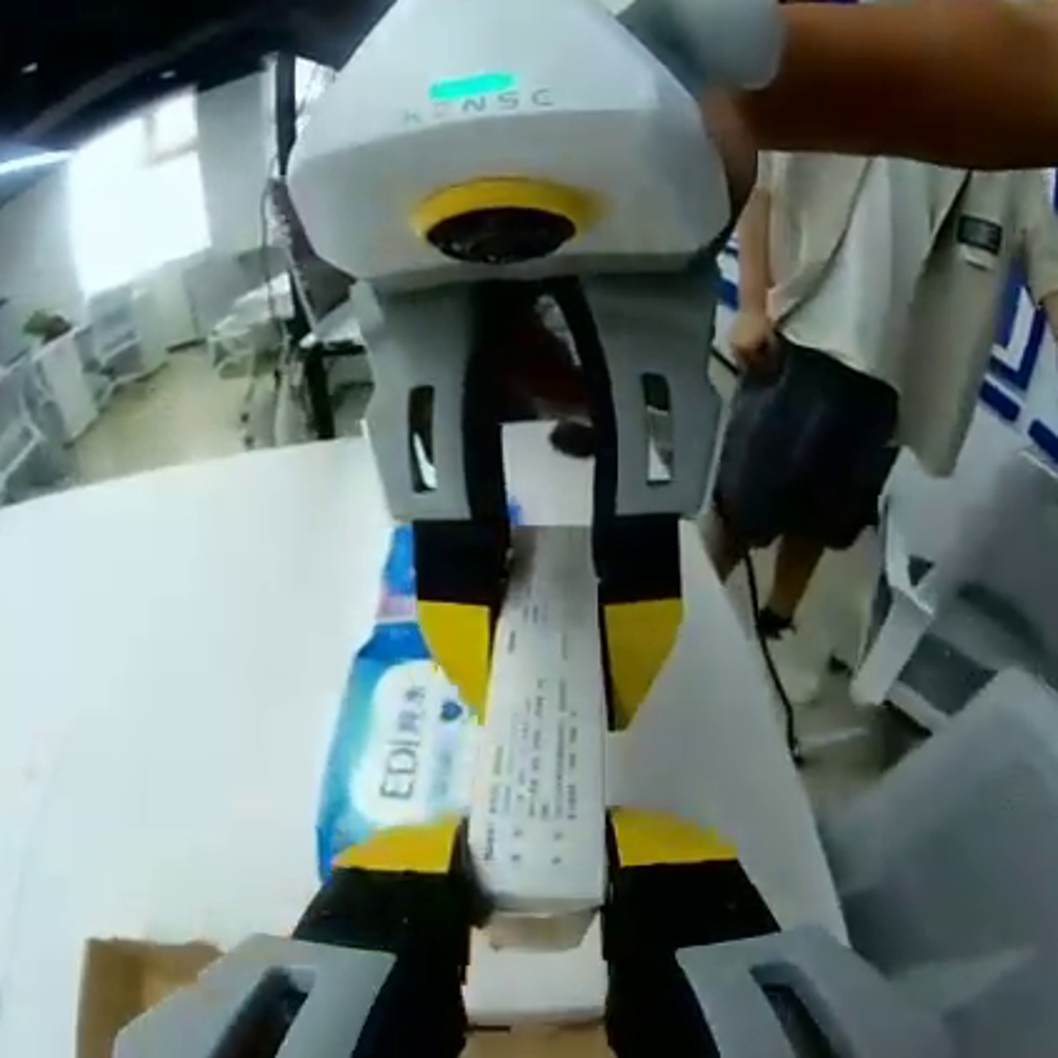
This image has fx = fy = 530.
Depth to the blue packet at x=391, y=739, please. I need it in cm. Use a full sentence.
The blue packet at x=391, y=739 sits 28.2 centimetres from the camera.
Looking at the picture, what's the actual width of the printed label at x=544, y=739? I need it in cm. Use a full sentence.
The real width of the printed label at x=544, y=739 is roughly 2.9 centimetres.
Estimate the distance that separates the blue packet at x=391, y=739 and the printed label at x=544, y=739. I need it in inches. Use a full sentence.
The blue packet at x=391, y=739 and the printed label at x=544, y=739 sit about 7.6 inches from each other.
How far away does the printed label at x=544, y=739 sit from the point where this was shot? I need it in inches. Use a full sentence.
The depth of the printed label at x=544, y=739 is 4.6 inches.
